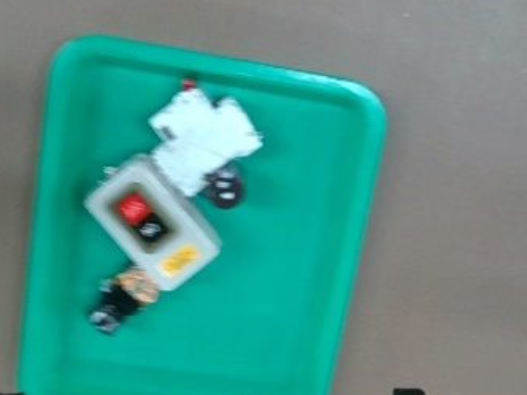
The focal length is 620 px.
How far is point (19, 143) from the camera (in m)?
0.498
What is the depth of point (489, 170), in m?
0.527
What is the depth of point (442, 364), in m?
0.567
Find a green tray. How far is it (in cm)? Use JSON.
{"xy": [227, 360], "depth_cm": 54.9}
